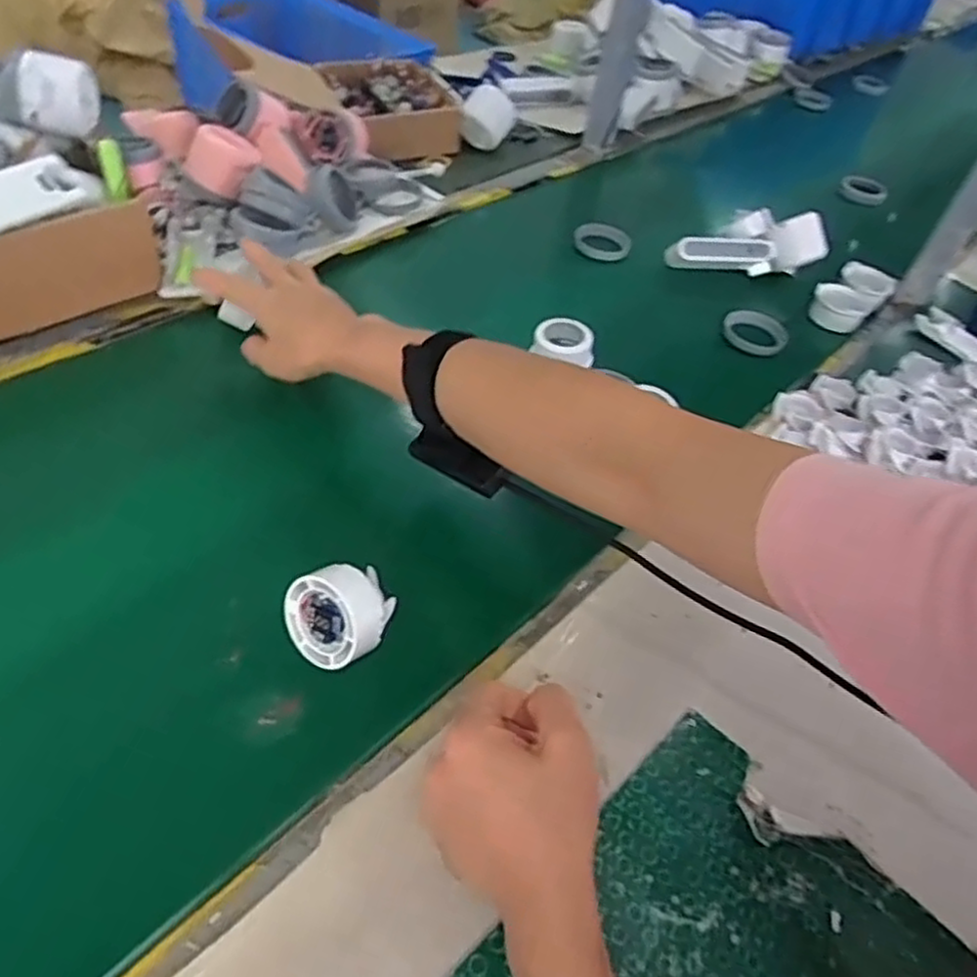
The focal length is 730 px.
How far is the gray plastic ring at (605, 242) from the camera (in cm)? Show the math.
Edge pixels: (573, 236), (631, 248)
Actual size ≈ 6.5 cm
Size in the image = √((631 − 573)² + (248 − 236)²) = 59 px
Distance from the camera = focal length × actual size / size in the image = 730 × 6.5 / 59 = 80.4 cm
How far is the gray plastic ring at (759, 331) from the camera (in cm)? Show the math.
Edge pixels: (722, 324), (788, 343)
Actual size ≈ 6.8 cm
Size in the image = √((788 − 722)² + (343 − 324)²) = 69 px
Distance from the camera = focal length × actual size / size in the image = 730 × 6.8 / 69 = 71.9 cm
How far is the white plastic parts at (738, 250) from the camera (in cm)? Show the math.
Edge pixels: (665, 251), (827, 237)
Actual size ≈ 17.2 cm
Size in the image = √((827 − 665)² + (251 − 237)²) = 163 px
Distance from the camera = focal length × actual size / size in the image = 730 × 17.2 / 163 = 77.0 cm
